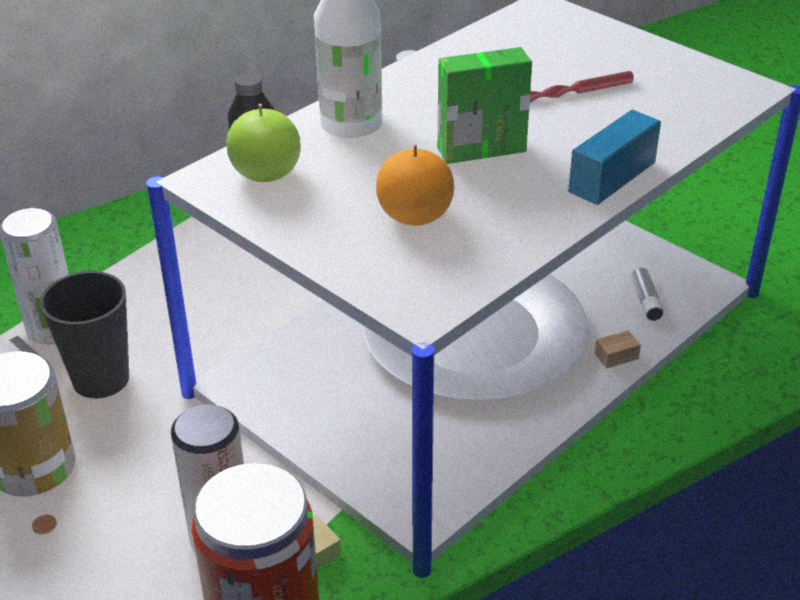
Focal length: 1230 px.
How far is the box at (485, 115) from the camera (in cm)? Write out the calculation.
Actual span ≈ 9.0 cm
Edges: (485, 52), (485, 157)
Span in the image = 157 - 52 = 105 px
Depth = focal length * actual span / span in the image = 1230 * 9.0 / 105 = 105.4 cm
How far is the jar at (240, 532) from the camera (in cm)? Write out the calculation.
Actual span ≈ 8.6 cm
Edges: (192, 532), (313, 532)
Span in the image = 313 - 192 = 121 px
Depth = focal length * actual span / span in the image = 1230 * 8.6 / 121 = 87.4 cm
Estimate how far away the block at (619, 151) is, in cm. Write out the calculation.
Actual span ≈ 9.6 cm
Edges: (568, 189), (660, 122)
Span in the image = sqrt((660 - 568)^2 + (189 - 122)^2) = 114 px
Depth = focal length * actual span / span in the image = 1230 * 9.6 / 114 = 103.6 cm
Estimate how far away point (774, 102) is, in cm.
111.9
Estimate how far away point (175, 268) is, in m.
1.076
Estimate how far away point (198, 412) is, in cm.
96.6
